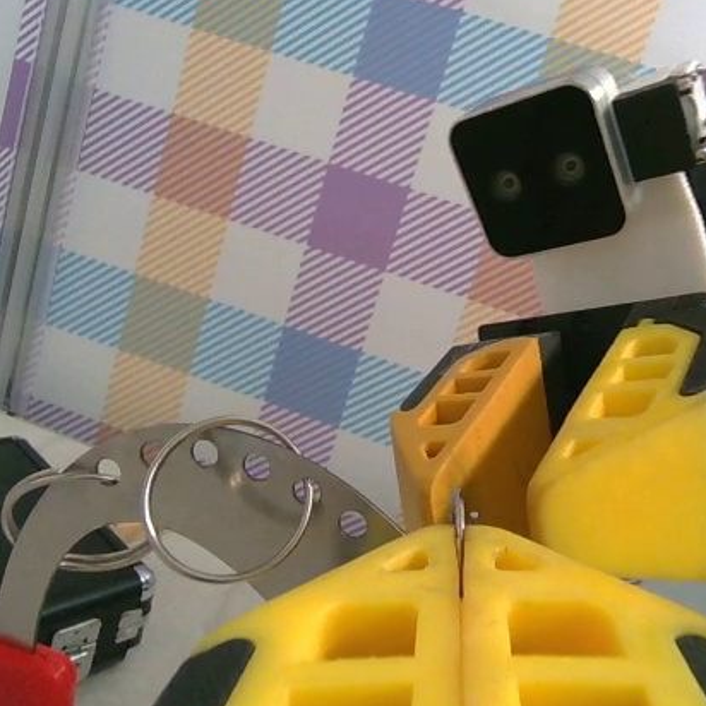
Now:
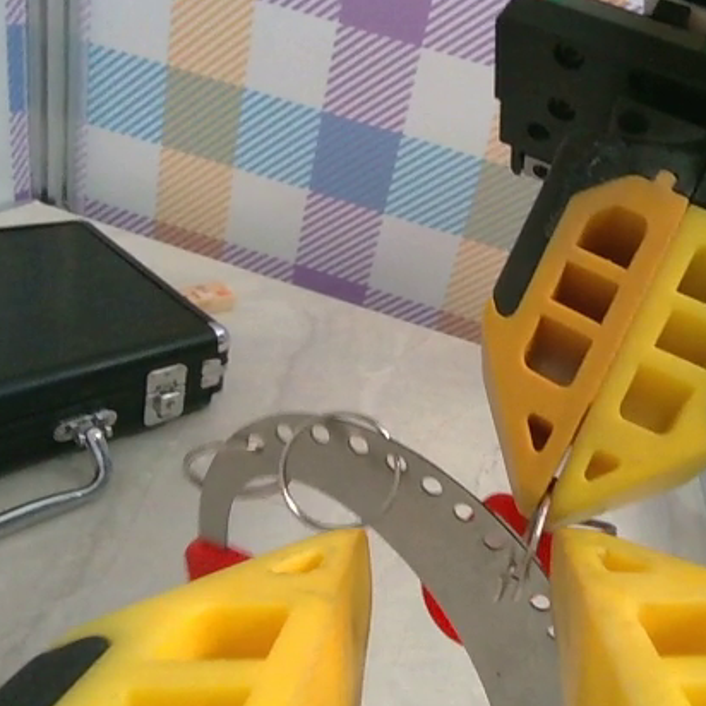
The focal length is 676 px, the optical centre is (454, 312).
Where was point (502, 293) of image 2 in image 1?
moved
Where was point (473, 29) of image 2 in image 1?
[434, 259]
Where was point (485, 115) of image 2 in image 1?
[444, 338]
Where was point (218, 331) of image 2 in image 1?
[143, 576]
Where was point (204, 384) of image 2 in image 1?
[120, 639]
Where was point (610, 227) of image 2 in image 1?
moved
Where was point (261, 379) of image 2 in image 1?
[187, 623]
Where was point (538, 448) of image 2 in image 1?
moved
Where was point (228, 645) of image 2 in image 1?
on the gripper
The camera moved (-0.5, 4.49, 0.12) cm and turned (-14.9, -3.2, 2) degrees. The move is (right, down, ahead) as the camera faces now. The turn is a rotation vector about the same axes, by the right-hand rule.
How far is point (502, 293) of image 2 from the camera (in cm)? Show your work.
In image 1: it moved, so can't triangulate
Depth by eye ≈ 12.3 cm
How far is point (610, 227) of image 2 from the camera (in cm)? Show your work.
In image 1: it moved, so can't triangulate
Depth by eye ≈ 12.4 cm
